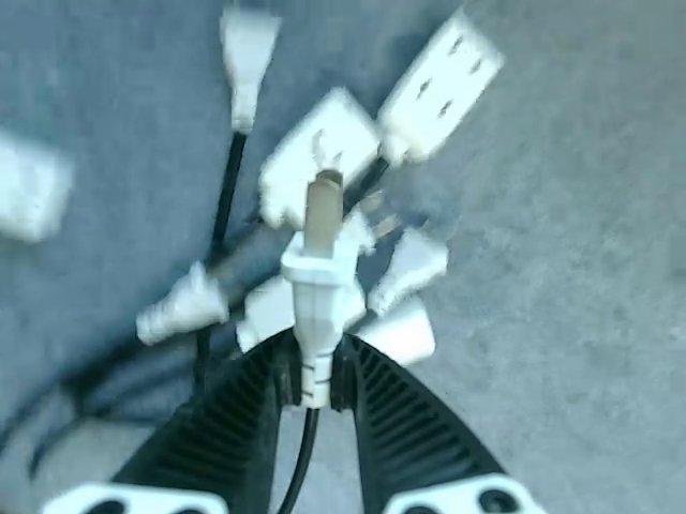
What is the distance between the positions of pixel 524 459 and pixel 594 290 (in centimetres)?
9.6

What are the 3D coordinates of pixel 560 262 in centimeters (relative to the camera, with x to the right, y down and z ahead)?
(10.3, 0.2, 24.4)

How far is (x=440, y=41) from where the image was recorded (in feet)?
0.648

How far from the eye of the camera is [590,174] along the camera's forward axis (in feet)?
0.782

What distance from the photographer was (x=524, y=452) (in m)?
0.255

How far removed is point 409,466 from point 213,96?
17.7 cm

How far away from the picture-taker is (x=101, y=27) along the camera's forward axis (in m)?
0.197

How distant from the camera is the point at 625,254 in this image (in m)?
0.247

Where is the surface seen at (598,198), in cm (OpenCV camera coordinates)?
(12.1, -3.0, 24.1)

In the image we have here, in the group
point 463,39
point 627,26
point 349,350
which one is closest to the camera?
point 349,350

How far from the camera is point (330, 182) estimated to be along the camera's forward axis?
100 mm

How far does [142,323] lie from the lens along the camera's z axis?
8.76 inches

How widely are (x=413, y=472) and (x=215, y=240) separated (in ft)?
0.534

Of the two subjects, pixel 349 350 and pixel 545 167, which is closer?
pixel 349 350

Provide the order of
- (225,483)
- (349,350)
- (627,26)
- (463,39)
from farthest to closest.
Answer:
(627,26)
(463,39)
(349,350)
(225,483)

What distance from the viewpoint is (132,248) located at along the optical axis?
0.706 ft

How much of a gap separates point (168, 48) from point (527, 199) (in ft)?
0.576

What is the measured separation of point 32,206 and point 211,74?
9.4 centimetres

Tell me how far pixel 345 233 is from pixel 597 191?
0.419 feet

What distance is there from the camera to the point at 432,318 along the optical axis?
0.788 feet

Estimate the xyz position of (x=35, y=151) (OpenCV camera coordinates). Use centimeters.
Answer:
(-13.3, -4.5, 20.3)

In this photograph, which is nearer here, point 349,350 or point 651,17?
point 349,350

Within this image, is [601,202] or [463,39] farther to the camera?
[601,202]
